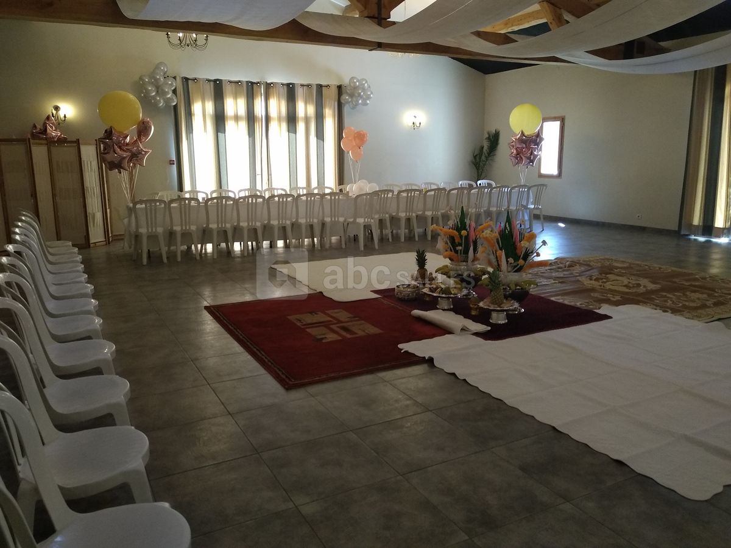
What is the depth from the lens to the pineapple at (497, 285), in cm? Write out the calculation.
Edges: (493, 269), (498, 306)
True size across the line of sight ≈ 29.8 cm
Size in the image = √((498 − 493)² + (306 − 269)²) = 37 px
Focal length ≈ 570 px
Depth = focal length × true size ÷ size in the image = 570 × 29.8 ÷ 37 = 459.1 cm
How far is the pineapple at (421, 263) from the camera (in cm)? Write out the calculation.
Edges: (420, 249), (422, 281)
True size across the line of sight ≈ 29.9 cm
Size in the image = √((422 − 420)² + (281 − 249)²) = 32 px
Depth = focal length × true size ÷ size in the image = 570 × 29.9 ÷ 32 = 532.6 cm
